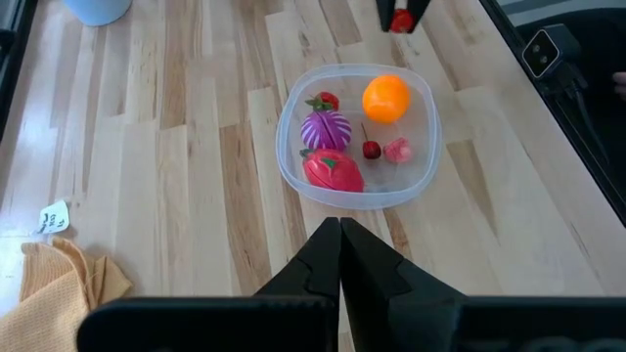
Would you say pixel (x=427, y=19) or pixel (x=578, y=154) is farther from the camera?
pixel (x=427, y=19)
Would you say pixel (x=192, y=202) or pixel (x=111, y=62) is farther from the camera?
pixel (x=111, y=62)
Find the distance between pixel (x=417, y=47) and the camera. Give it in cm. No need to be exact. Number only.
44
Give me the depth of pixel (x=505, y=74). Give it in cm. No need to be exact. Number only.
40
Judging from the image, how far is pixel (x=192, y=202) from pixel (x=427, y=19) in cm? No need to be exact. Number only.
41
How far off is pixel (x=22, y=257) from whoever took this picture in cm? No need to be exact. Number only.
37
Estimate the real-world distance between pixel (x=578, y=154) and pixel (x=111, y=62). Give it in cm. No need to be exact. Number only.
64
